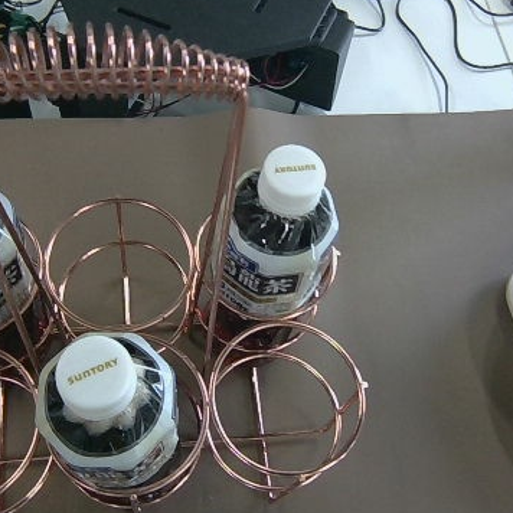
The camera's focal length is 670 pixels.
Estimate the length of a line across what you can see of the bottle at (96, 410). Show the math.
Physical span ≈ 6.3 cm
Opposite edges: (36, 410), (176, 410)
Span in the image = 176 − 36 = 140 px
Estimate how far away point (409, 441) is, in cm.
49.3
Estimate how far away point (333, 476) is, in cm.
47.5
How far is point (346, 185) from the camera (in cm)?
57.9
